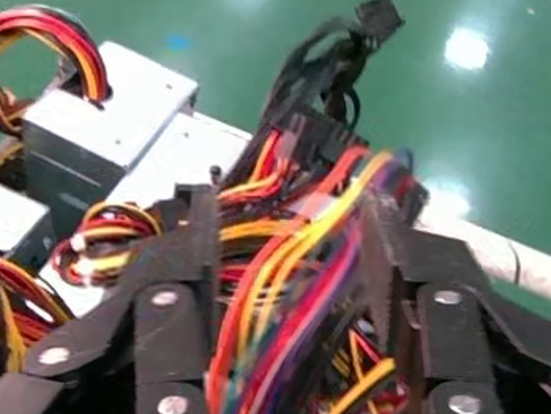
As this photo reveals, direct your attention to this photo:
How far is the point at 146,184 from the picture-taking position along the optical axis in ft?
1.153

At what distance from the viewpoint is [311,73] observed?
37.5 centimetres

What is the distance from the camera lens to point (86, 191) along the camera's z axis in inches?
14.79

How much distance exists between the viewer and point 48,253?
13.44 inches

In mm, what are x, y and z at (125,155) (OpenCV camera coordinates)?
(-78, -27, 356)

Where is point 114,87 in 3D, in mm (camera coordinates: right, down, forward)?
(-92, -68, 387)

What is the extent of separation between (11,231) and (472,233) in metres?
0.304

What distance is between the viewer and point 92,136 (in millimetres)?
359

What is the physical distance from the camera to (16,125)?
1.420ft

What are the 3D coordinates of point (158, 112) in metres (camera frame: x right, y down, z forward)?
(-0.065, -0.052, 0.381)

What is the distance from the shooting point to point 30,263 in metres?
0.331

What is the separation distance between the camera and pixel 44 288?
0.258m

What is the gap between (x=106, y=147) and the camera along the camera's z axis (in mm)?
357
